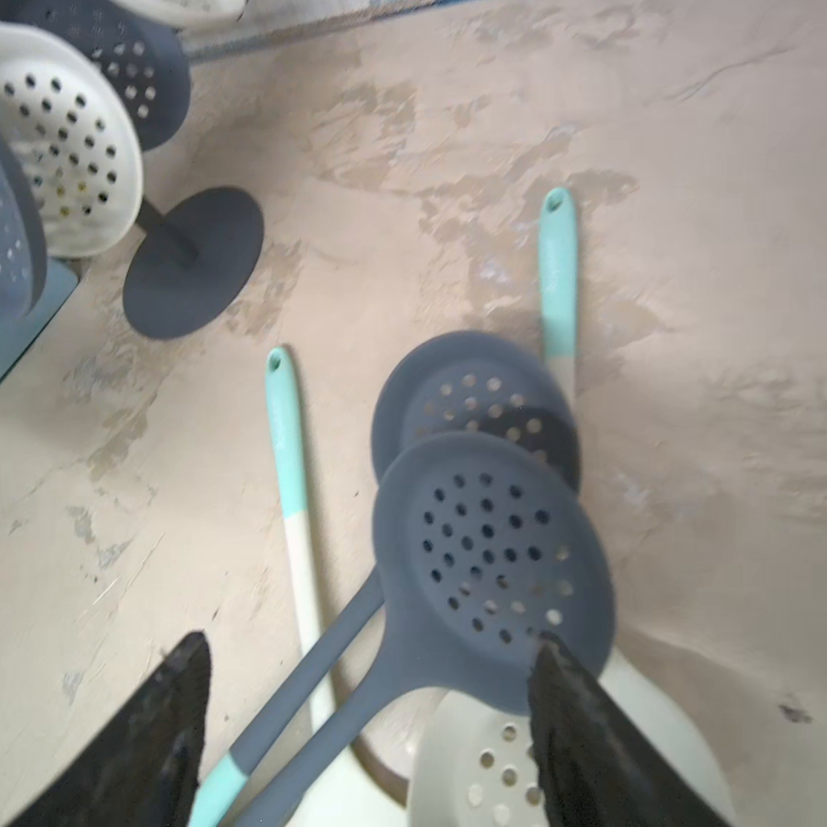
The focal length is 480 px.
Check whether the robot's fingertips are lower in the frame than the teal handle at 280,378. Yes.
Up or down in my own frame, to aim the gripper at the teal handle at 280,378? Down.
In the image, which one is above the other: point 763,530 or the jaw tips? Point 763,530.
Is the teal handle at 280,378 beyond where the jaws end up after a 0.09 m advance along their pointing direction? Yes.
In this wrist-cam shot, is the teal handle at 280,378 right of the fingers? No.
